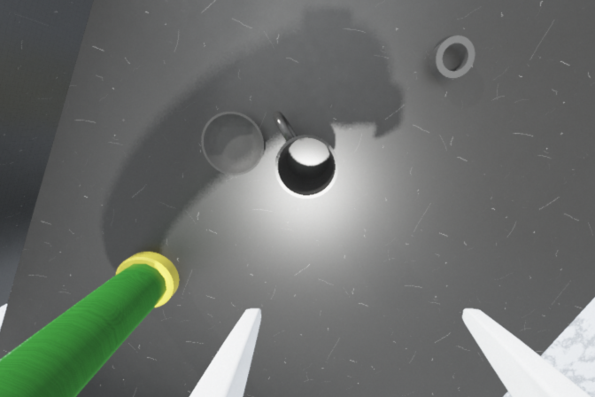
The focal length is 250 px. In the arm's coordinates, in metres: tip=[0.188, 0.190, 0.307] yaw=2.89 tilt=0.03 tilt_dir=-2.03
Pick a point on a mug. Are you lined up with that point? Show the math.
Mug: at (304, 162)
Going straight down, the gripper lands at: (326, 183)
Offset right in the picture ≈ -0.033 m
Offset up in the picture ≈ 0.031 m
Picture right, in the arm's axes = (cos(yaw), sin(yaw)) = (cos(2.89), sin(2.89)) = (-0.969, 0.249)
Picture up, in the arm's axes = (-sin(yaw), cos(yaw)) = (-0.249, -0.969)
Move = offset right * picture right + offset up * picture up = -0.033 * (-0.969, 0.249) + 0.031 * (-0.249, -0.969) = (0.024, -0.038) m
New position = tip + move = (0.188, 0.190) + (0.024, -0.038) = (0.212, 0.152) m
Length of the move = sqrt(0.024^2 + (-0.038)^2) = 0.045 m
Lined up (within 0.02 m)? 0.045 >= 0.02, so no
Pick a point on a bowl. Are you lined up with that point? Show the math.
Bowl: at (232, 143)
Going straight down, the gripper lands at: (326, 183)
Offset right in the picture ≈ -0.133 m
Offset up in the picture ≈ 0.059 m
Picture right, in the arm's axes = (cos(yaw), sin(yaw)) = (cos(2.89), sin(2.89)) = (-0.969, 0.249)
Picture up, in the arm's axes = (-sin(yaw), cos(yaw)) = (-0.249, -0.969)
Move = offset right * picture right + offset up * picture up = -0.133 * (-0.969, 0.249) + 0.059 * (-0.249, -0.969) = (0.114, -0.090) m
New position = tip + move = (0.188, 0.190) + (0.114, -0.090) = (0.302, 0.100) m
Length of the move = sqrt(0.114^2 + (-0.090)^2) = 0.145 m
Lined up (within 0.02 m)? 0.145 >= 0.02, so no
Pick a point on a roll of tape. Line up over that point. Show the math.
Roll of tape: at (463, 54)
Going straight down, the gripper lands at: (326, 183)
Offset right in the picture ≈ 0.173 m
Offset up in the picture ≈ 0.168 m
Picture right, in the arm's axes = (cos(yaw), sin(yaw)) = (cos(2.89), sin(2.89)) = (-0.969, 0.249)
Picture up, in the arm's axes = (-sin(yaw), cos(yaw)) = (-0.249, -0.969)
Move = offset right * picture right + offset up * picture up = 0.173 * (-0.969, 0.249) + 0.168 * (-0.249, -0.969) = (-0.209, -0.120) m
New position = tip + move = (0.188, 0.190) + (-0.209, -0.120) = (-0.021, 0.070) m
Length of the move = sqrt((-0.209)^2 + (-0.120)^2) = 0.241 m
Already lined up (within 0.02 m)? 0.241 >= 0.02, so no
